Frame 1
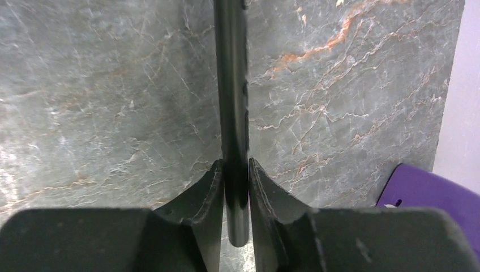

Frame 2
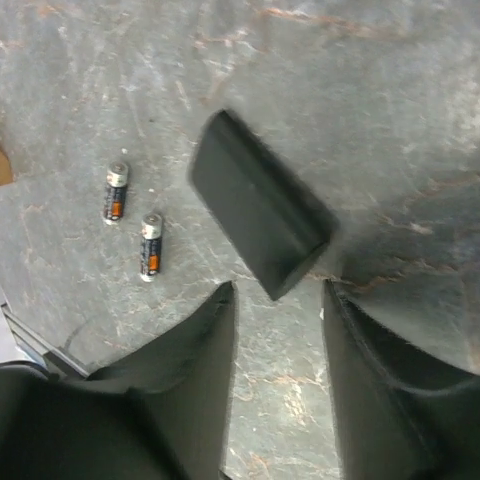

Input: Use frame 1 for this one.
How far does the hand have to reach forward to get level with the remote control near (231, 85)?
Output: Approximately 13 mm.
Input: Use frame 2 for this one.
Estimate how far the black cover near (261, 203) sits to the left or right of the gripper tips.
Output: My estimate is 6 mm to the left.
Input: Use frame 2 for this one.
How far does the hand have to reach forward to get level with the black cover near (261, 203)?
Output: 22 mm in the pointing direction.
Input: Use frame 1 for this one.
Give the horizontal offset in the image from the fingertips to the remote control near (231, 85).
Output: Just about 2 mm to the left.
